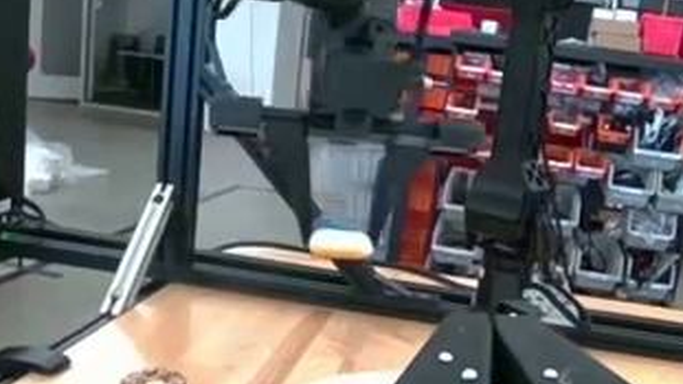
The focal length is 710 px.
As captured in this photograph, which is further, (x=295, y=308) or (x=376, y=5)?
(x=295, y=308)

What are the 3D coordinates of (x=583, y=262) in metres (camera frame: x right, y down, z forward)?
(0.815, 0.237, 2.314)

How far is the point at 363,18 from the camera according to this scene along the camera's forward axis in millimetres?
474

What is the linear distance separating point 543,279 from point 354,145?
1.185ft

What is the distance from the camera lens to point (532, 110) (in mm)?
675

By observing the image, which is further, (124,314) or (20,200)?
(20,200)

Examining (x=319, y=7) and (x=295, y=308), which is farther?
(x=295, y=308)

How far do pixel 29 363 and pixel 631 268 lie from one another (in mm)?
2090

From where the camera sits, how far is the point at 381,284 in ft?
2.537

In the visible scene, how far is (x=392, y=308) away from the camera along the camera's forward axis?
29.84 inches

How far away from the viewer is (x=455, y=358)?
0.272ft

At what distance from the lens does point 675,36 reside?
86.67 inches

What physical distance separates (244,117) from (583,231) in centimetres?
203.5

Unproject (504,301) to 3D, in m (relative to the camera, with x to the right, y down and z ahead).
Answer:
(0.171, 0.115, 0.727)

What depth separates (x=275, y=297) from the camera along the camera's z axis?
780mm

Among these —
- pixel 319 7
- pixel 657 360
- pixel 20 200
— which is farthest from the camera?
pixel 20 200

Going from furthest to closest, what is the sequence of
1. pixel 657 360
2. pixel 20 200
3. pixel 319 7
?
pixel 20 200, pixel 657 360, pixel 319 7

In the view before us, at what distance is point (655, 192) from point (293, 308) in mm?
1765

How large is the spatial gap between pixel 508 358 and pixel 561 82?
2.365 m

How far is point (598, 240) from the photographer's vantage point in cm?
228.4

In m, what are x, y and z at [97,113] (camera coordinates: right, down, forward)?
(-1.726, -0.562, 5.323)

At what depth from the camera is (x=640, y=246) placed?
2211 mm

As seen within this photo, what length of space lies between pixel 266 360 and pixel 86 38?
488.9 cm
